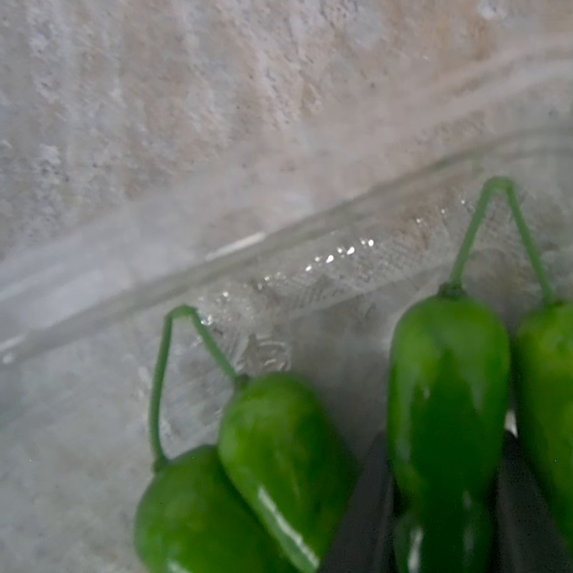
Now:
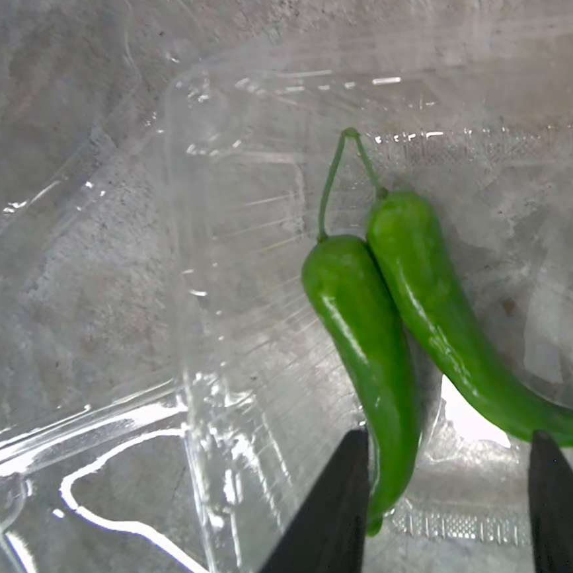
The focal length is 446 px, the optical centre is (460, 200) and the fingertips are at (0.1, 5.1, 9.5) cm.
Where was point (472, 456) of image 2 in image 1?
out of view
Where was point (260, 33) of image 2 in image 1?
[34, 216]
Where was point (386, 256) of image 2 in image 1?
[245, 487]
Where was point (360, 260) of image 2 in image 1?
[209, 497]
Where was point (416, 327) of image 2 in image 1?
[302, 565]
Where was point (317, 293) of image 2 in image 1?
[160, 559]
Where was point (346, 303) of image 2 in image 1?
[199, 556]
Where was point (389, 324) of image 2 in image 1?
[260, 566]
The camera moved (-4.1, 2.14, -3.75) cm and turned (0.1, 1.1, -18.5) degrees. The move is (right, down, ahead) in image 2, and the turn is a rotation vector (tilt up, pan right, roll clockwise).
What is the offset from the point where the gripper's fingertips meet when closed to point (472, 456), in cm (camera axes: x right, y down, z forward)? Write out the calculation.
In image 1: out of view, so can't triangulate
Depth by eye ≈ 15.8 cm
Right of the camera ≈ 0.4 cm
Down from the camera ≈ 8.5 cm
From the fingertips = (right, down, depth) − fingertips = (0.4, 8.5, 15.8) − (0.1, 5.1, 9.5) = (0.3, 3.4, 6.3) cm
If I closed now, would that point be between the fingertips? no
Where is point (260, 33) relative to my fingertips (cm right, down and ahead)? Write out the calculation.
In image 1: (34, 216)
Lens distortion: small
With the camera's turn undone = (34, 216) rotated by (-0.1, -1.1, 18.5) degrees = (35, 77)
Parallax in x = 35 − 260 = -225 px
Pixels from centre = 35 − 460 = -425 px
Depth = (focal length × move right − pixels from centre × move ahead) ÷ parallax = (446 × (-4.1) − (-425) × (-3.75)) ÷ (-225) = (-1828.6 − 1593.75) ÷ (-225) = -3422.35 ÷ (-225) = 15.2 cm
Right of the camera ≈ -6.8 cm
Down from the camera ≈ -5.3 cm
From the fingertips = (right, down, depth) − fingertips = (-6.8, -5.3, 15.2) − (0.1, 5.1, 9.5) = (-6.9, -10.4, 5.7) cm
If I closed now, would that point be between the fingertips? no
